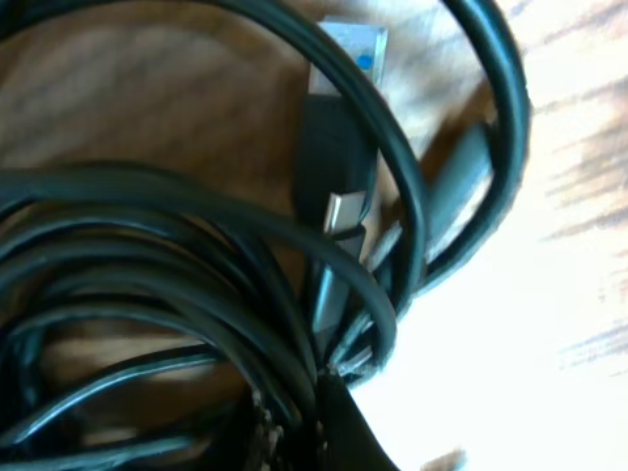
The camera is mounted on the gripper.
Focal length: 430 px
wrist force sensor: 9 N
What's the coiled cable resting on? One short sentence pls The coiled cable is on a wood-grain surface.
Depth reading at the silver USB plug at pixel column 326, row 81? It's 7.9 cm away.
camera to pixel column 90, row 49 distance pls I'd estimate 7.6 cm.
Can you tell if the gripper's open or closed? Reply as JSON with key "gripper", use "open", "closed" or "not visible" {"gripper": "not visible"}
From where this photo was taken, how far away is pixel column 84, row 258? 8.1 cm, roughly.
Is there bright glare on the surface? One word Yes
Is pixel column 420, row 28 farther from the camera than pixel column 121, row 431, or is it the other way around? Pixel column 121, row 431, I'd say.
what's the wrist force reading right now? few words 9 N
